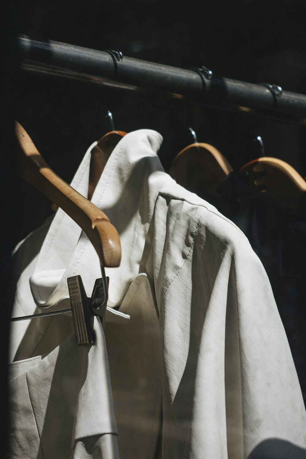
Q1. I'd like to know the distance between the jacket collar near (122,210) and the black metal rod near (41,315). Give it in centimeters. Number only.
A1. 20.2

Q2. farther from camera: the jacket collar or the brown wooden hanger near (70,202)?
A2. jacket collar

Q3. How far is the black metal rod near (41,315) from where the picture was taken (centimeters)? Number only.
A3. 62.5

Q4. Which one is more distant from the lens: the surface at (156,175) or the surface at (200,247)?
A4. surface at (156,175)

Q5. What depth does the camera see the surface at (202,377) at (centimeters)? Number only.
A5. 57.0

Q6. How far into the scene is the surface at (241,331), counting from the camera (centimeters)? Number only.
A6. 57.2

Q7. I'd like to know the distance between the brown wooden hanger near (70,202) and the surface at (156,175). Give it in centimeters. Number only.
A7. 14.1

